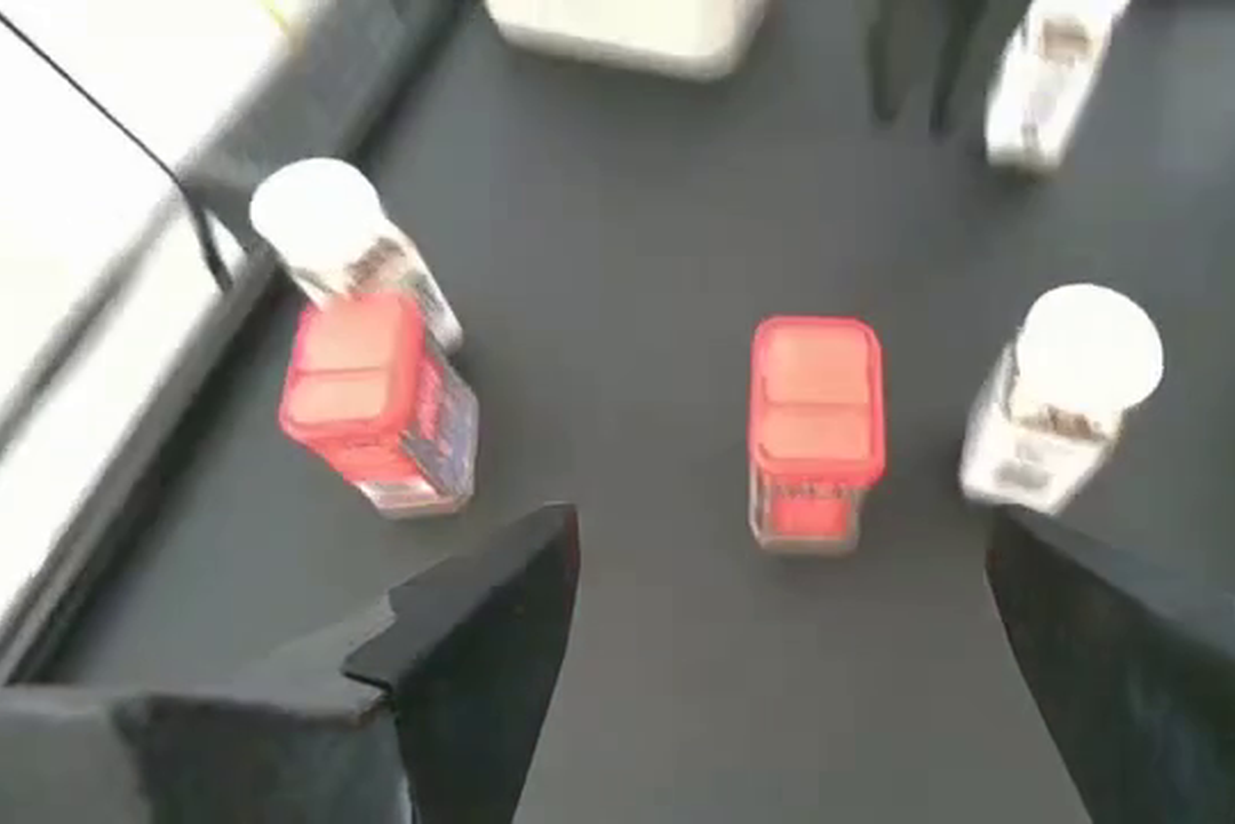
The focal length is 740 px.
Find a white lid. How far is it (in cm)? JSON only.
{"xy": [1087, 351], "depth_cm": 25.4}
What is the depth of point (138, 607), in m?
0.33
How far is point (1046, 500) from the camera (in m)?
0.32
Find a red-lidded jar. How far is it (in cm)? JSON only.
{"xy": [817, 431], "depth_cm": 26.5}
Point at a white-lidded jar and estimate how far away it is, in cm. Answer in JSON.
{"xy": [351, 255], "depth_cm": 30.1}
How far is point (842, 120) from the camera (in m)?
0.46
